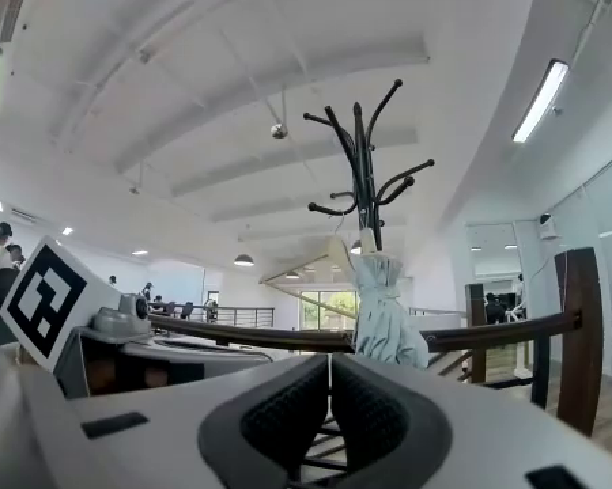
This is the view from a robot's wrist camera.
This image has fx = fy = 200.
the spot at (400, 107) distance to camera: 233 centimetres
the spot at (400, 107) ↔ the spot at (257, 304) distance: 592 centimetres
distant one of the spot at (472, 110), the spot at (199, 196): The spot at (199, 196)
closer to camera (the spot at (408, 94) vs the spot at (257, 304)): The spot at (408, 94)
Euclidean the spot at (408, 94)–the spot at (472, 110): 140 centimetres
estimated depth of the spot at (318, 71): 196 centimetres
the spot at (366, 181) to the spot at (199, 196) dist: 498 centimetres
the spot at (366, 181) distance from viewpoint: 47 centimetres
